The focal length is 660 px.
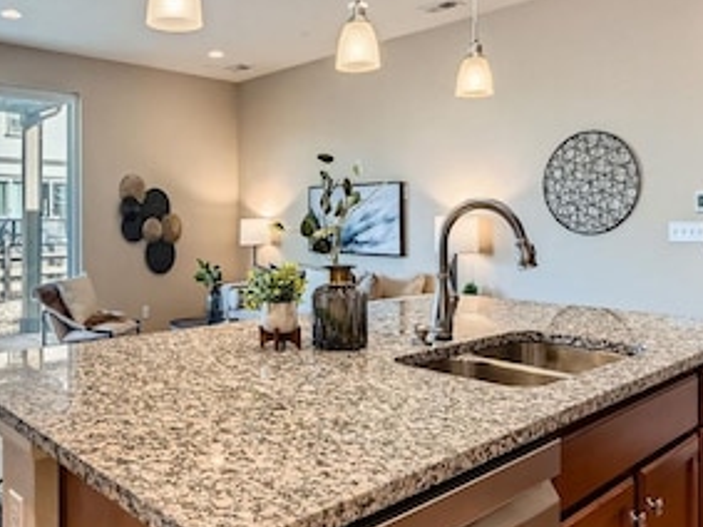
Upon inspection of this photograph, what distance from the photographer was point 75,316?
4.92m

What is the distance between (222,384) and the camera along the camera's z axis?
4.77 ft

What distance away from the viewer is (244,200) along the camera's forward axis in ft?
24.6

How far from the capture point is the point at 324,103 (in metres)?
6.54

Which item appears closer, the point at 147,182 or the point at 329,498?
the point at 329,498

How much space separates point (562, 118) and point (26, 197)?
4.60 meters

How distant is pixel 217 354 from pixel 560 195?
370cm

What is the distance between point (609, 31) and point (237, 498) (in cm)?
453

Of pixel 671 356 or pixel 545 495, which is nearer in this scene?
pixel 545 495

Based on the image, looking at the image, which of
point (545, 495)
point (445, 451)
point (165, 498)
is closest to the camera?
point (165, 498)

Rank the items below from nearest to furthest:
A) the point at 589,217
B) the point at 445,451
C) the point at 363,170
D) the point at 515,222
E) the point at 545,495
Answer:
the point at 445,451
the point at 545,495
the point at 515,222
the point at 589,217
the point at 363,170

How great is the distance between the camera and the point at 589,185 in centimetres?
474

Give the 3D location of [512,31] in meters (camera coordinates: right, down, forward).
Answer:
(1.15, -1.74, 5.05)

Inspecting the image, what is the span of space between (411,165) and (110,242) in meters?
3.00

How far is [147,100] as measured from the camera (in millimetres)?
6563

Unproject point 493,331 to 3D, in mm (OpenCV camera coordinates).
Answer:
(413, 201, 2151)

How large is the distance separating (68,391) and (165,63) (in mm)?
5771

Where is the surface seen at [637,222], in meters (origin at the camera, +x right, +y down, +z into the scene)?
(1.77, -0.28, 4.55)

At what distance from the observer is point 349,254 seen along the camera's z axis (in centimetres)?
642

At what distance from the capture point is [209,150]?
23.6 ft

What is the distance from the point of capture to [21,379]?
1404 mm

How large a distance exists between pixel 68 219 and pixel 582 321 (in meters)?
5.14

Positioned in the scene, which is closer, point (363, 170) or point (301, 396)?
point (301, 396)
